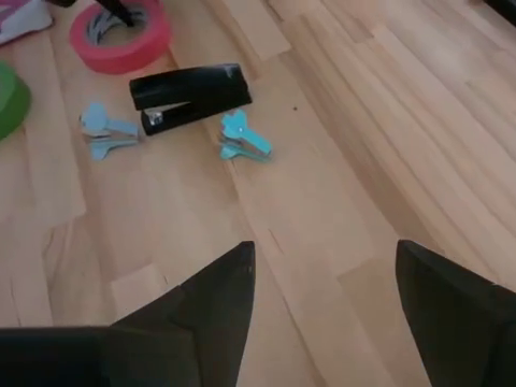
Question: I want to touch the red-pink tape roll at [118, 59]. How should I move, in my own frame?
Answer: Left 21.5 cm / up 6.2 cm / forward 33.3 cm.

